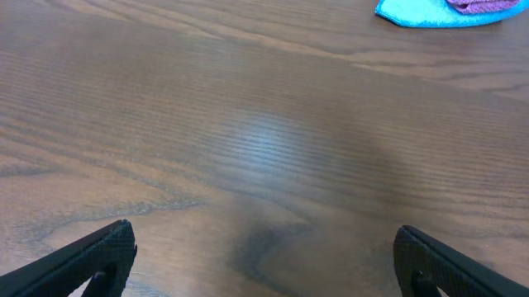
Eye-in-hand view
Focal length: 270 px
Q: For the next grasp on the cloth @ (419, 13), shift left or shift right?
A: Right
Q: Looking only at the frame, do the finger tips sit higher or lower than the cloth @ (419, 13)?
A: Lower
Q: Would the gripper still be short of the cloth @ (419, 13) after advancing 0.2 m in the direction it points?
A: Yes
